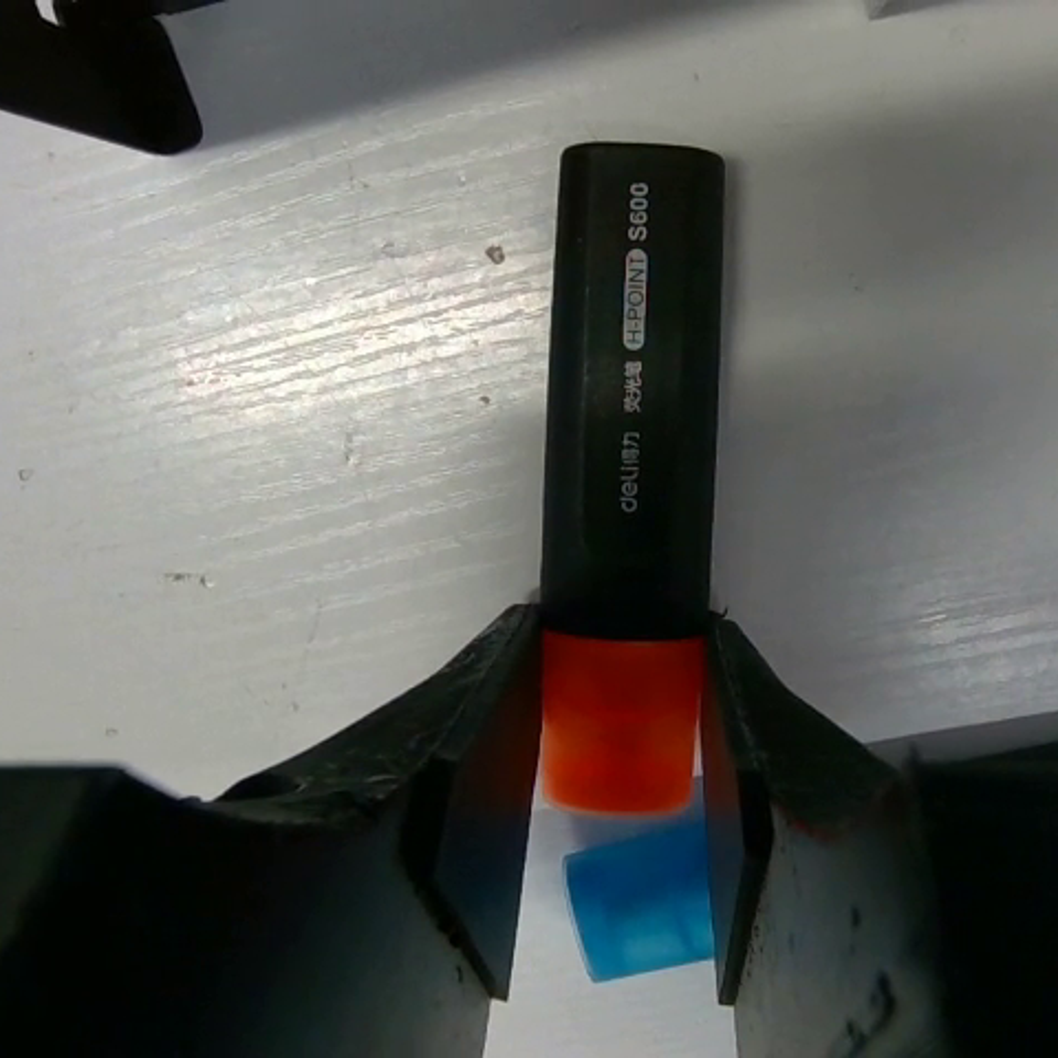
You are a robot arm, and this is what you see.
(1) For my lab report, what is the width of the orange-ended highlighter (cm)?
Solution: Looks like 2.6 cm.
(2) At what distance from the camera does the orange-ended highlighter appear (cm)?
Solution: I'd estimate 12.8 cm.
(3) Quick question, how long is the orange-ended highlighter (cm)?
Solution: I'd say 10.3 cm.
